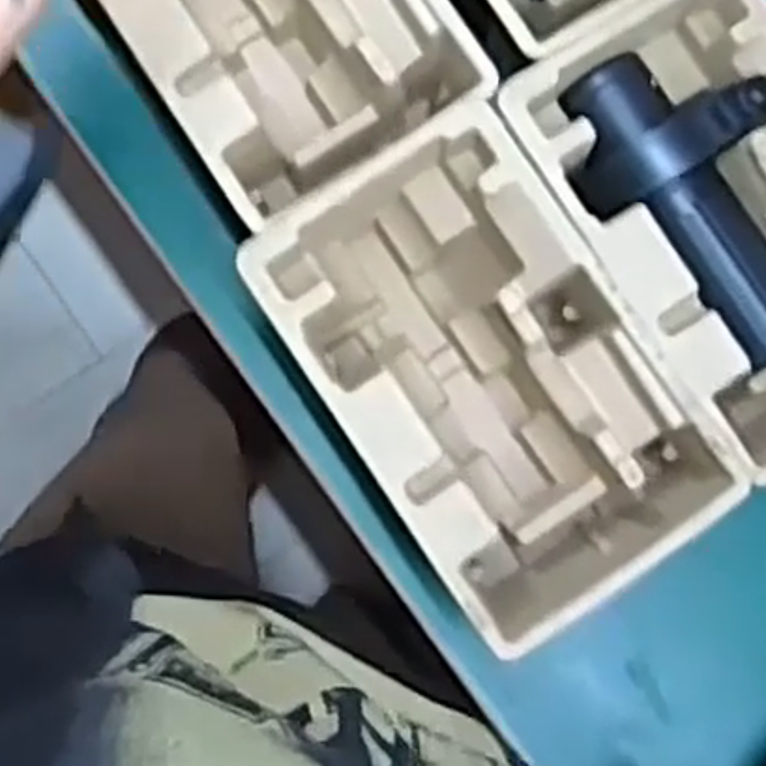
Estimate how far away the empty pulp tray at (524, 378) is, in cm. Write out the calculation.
Endpoints: (355, 169), (638, 579)
Actual span: about 25.5 cm
Apparent span = sqrt((638 - 355)^2 + (579 - 169)^2) = 498 px
Focal length: about 1220 px
Distance from the camera = focal length * actual span / apparent span = 1220 * 25.5 / 498 = 62.5 cm
